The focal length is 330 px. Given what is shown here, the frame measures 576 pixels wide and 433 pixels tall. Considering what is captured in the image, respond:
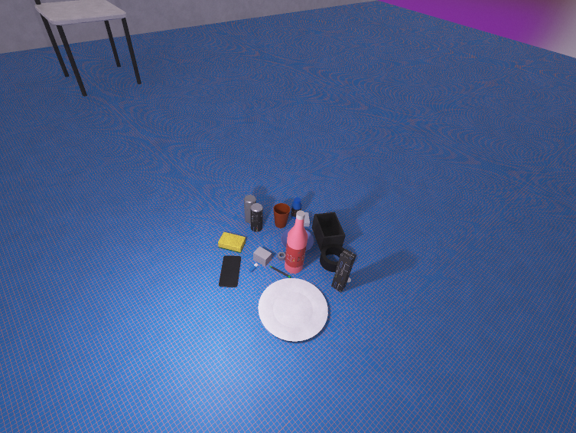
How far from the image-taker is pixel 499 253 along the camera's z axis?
147.9 centimetres

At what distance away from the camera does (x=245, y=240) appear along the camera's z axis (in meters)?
1.397

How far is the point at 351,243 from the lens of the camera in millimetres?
1458

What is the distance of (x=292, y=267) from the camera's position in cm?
129.3

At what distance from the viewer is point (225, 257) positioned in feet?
4.407

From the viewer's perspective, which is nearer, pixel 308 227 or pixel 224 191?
pixel 308 227

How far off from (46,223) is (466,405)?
68.33 inches

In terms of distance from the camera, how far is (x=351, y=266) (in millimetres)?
1182

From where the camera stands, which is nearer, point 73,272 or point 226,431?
point 226,431

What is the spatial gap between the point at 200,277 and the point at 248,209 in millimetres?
355

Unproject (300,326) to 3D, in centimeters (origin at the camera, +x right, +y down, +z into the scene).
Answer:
(4.3, 38.7, 115.6)

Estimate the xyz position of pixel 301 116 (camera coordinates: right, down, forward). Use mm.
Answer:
(90, -686, 2257)

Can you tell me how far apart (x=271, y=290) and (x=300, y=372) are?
31.2cm

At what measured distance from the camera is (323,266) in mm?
1342

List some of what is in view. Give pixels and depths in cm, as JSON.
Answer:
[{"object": "bottle", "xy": [296, 245], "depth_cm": 119.8}, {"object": "block", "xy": [262, 256], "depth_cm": 131.4}, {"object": "cup", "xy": [281, 218], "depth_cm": 143.9}, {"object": "can", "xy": [248, 205], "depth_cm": 141.6}]

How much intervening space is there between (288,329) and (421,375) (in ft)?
1.506

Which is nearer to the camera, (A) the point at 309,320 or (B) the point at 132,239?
(A) the point at 309,320

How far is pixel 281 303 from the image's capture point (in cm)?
121.6
